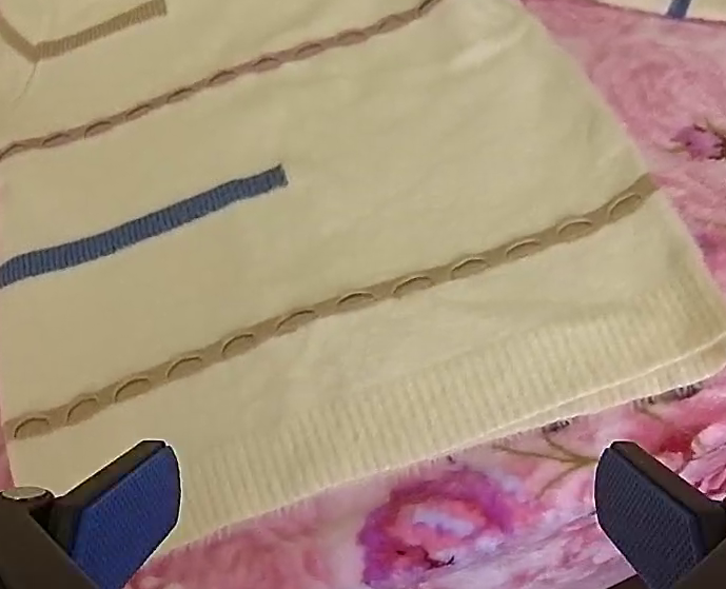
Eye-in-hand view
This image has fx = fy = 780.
the spot at pixel (569,99) z distance from camera (inches) = 21.1
the spot at pixel (374,472) z distance from camera (inches) = 17.0
estimated depth of the spot at pixel (577,495) (inches) = 16.6
sensor-to-spot at pixel (345,393) distance (inches) = 17.9
depth of the spot at pixel (645,1) (inches) = 22.9
3D distance between the spot at pixel (254,321) and the spot at pixel (345,393) (inches) = 2.9
the spot at pixel (254,321) depth from viewpoint (inches) = 18.9
viewer distance to the spot at pixel (37,453) (inches) = 18.0
